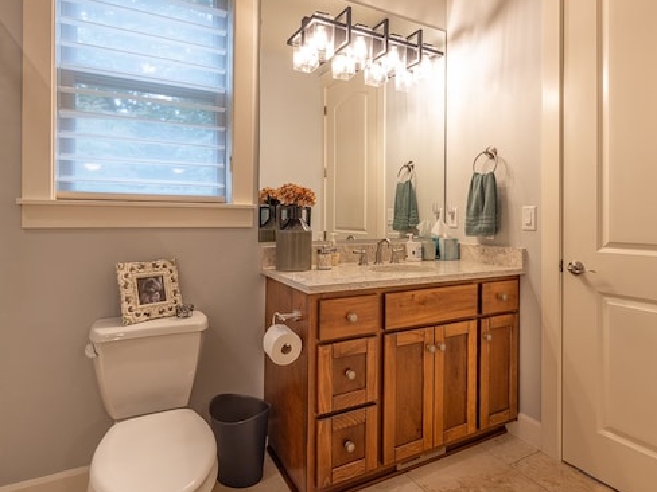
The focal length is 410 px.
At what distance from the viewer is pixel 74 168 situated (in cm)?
172

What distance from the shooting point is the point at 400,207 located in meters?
2.46

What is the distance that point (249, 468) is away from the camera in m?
1.82

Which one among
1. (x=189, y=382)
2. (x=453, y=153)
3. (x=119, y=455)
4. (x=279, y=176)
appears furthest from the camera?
(x=453, y=153)

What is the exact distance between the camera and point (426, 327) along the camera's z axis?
1812 mm

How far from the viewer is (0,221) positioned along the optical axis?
1.61 metres

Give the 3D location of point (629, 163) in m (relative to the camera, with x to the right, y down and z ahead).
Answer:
(1.21, -0.33, 1.57)

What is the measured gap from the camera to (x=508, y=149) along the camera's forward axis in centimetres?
210

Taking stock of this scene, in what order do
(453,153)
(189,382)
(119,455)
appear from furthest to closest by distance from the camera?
(453,153) > (189,382) > (119,455)

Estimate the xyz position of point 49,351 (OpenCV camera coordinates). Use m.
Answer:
(-1.07, 0.40, 1.70)

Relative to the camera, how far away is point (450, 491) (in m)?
1.76

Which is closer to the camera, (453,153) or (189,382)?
(189,382)

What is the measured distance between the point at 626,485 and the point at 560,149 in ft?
4.69

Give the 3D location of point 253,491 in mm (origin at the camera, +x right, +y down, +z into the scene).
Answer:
(-303, 1013, 1806)

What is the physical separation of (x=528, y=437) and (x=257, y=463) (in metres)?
1.32

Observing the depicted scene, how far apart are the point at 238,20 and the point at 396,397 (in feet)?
6.02

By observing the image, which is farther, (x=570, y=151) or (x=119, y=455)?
(x=570, y=151)

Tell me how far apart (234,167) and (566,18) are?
5.49 feet

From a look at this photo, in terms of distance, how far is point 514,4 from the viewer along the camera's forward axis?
2.02m

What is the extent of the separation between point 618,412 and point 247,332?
1.64 meters

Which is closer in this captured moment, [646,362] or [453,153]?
[646,362]

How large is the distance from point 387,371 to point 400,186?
45.5 inches

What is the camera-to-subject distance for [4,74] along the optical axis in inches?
61.9
